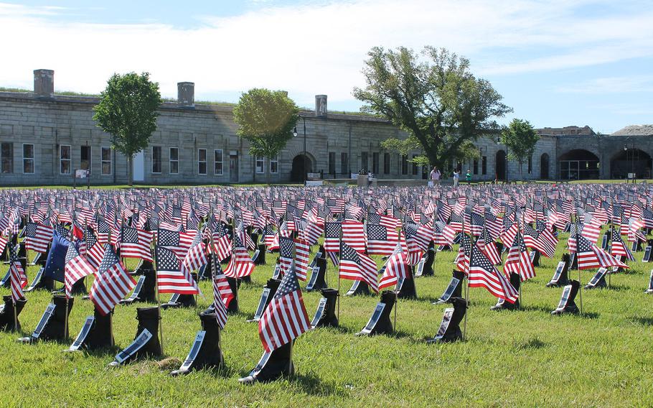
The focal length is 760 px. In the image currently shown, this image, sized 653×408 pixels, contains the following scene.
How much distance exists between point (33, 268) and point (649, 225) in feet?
40.9

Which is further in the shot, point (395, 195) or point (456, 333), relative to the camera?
point (395, 195)

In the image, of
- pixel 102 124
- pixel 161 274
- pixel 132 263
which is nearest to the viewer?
pixel 161 274

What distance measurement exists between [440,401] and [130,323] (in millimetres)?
4227

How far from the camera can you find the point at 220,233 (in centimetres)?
1269

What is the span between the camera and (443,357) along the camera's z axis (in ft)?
24.2

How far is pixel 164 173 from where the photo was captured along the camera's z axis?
56469 mm

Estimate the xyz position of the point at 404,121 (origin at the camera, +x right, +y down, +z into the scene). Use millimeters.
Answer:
(6145, -6542, 59688)

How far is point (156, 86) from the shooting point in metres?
48.2

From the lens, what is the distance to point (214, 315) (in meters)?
6.88

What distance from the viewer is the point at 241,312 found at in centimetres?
966

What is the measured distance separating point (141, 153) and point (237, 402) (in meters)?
51.1

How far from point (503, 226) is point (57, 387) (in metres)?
10.4

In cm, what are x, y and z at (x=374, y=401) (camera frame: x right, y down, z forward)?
(38, 159, 610)

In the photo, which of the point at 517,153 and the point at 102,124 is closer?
the point at 102,124

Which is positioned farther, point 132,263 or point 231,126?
point 231,126

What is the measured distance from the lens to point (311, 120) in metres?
65.1

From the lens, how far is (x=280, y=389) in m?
6.33

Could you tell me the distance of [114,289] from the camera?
748 centimetres

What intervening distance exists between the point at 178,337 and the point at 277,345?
212 centimetres

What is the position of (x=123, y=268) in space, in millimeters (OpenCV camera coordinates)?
(-2041, 644, 7586)

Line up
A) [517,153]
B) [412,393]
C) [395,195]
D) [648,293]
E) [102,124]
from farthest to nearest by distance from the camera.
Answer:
[517,153], [102,124], [395,195], [648,293], [412,393]

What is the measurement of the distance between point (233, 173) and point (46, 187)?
1946cm
